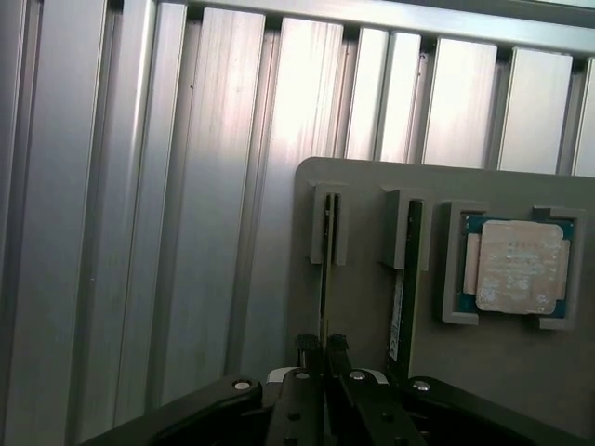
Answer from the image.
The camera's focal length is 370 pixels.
**Question:** Wider than 7cm? I mean the CPU chip.
A) No
B) Yes
**Answer:** A

**Question:** In the actual world, the gray holder at (x=363, y=279) is how far from the table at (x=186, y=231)?
A) 9cm
B) 4cm
C) 6cm
**Answer:** A

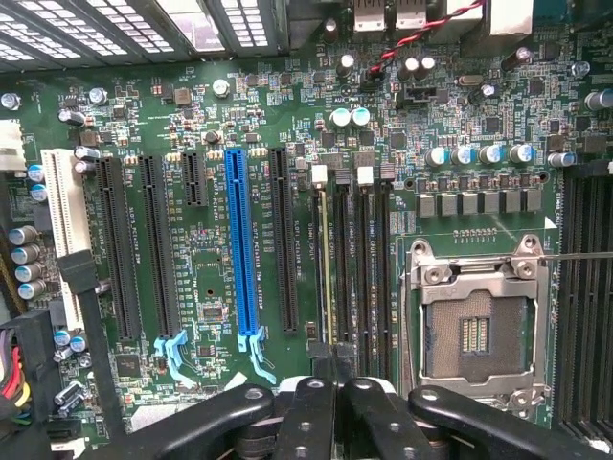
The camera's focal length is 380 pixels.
**Question:** Wider than 10cm? I mean the empty CPU socket.
A) Yes
B) No
**Answer:** B

**Question:** In the actual world, the empty CPU socket at (x=475, y=331) is how far from the ram at (x=327, y=269)?
A) 2cm
B) 8cm
C) 4cm
**Answer:** B

